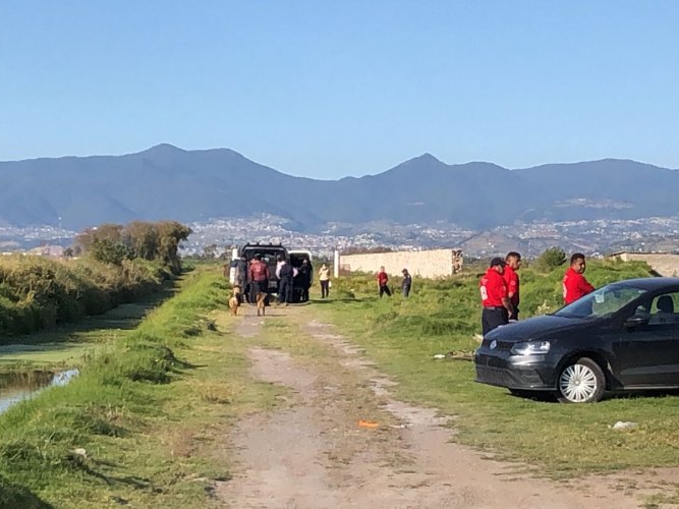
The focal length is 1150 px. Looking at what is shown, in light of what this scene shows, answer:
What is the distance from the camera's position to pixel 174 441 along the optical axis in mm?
11455

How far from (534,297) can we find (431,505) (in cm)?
2076

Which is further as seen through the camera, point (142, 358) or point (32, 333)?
point (32, 333)

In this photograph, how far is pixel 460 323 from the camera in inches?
998

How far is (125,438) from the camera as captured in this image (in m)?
11.5

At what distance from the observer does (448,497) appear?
29.1ft

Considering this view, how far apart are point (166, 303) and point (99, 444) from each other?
3436cm

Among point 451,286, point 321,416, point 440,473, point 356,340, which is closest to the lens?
point 440,473

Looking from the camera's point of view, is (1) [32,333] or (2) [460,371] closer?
(2) [460,371]

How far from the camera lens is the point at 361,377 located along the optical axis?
1773 centimetres

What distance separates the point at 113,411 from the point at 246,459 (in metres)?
2.68

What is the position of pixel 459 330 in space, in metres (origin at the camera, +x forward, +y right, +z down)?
(24.64, 2.58, 1.63)

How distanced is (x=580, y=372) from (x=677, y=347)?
1.20 meters

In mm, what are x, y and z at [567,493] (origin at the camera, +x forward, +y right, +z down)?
(8880, 1762, 1845)

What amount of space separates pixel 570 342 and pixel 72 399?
6020mm

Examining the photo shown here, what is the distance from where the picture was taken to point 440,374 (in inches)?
693

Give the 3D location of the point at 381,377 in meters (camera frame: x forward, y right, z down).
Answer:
(17.76, 0.65, 1.90)

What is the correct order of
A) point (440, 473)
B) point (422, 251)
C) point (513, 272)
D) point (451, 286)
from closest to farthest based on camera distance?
point (440, 473), point (513, 272), point (451, 286), point (422, 251)

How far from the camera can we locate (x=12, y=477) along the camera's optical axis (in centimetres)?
868

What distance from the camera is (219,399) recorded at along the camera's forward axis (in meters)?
14.6

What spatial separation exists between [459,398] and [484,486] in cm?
554

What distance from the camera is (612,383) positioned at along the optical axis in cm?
1377

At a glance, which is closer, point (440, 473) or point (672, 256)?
point (440, 473)
